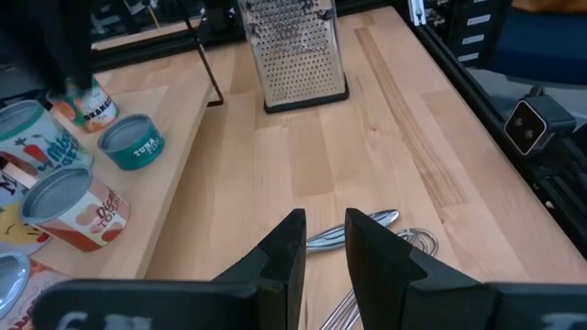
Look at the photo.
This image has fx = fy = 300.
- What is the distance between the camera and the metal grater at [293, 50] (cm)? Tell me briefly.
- About 38.1 centimeters from the camera.
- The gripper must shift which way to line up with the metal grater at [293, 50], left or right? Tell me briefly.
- Left, that's it.
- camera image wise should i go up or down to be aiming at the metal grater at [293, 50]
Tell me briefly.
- Camera frame says up.
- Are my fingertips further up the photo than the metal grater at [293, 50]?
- No.
